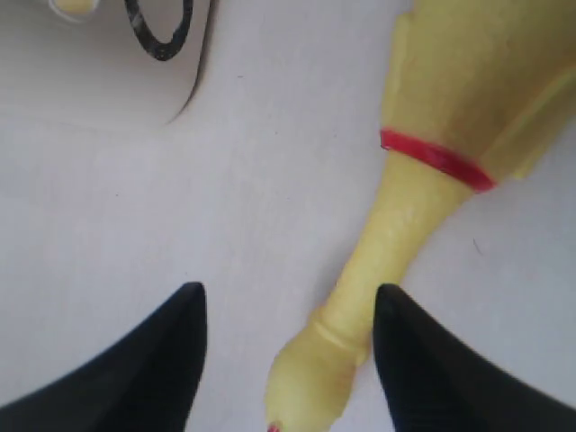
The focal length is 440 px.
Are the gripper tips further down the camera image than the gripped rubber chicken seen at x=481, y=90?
yes
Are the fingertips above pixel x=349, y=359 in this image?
yes
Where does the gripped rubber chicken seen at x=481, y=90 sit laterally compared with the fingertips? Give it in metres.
right: 0.064m
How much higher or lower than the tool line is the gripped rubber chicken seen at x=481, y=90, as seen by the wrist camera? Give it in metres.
up: 0.052m
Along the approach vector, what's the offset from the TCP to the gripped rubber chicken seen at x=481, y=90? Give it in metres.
0.053m
